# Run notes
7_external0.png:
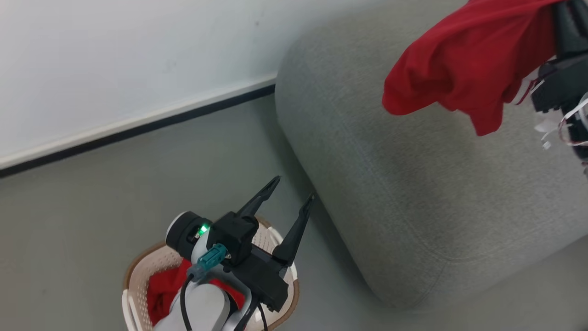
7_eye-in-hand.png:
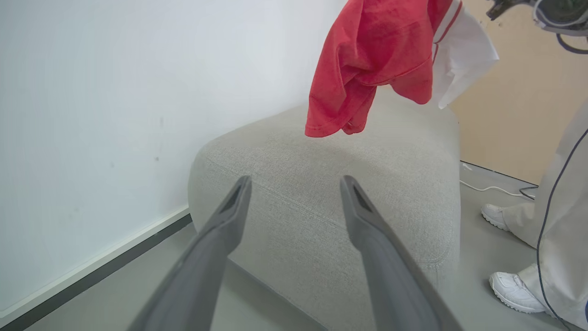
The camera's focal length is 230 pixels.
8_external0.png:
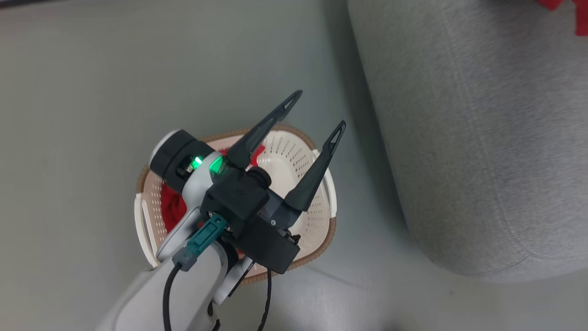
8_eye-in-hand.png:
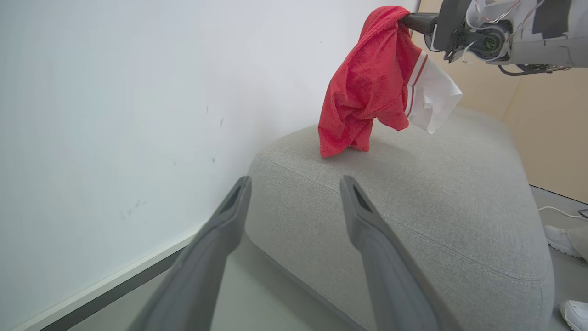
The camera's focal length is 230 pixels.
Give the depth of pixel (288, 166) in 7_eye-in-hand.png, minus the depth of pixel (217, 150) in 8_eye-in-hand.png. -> -14.0 cm
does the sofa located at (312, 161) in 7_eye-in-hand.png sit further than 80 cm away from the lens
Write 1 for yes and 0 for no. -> 0
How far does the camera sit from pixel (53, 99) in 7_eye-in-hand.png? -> 34.6 cm
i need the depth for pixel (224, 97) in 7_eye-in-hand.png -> 66.0 cm
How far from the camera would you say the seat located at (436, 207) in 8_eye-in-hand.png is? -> 34.0 cm
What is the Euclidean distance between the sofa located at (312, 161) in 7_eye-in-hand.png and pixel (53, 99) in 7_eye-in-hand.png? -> 46.1 cm
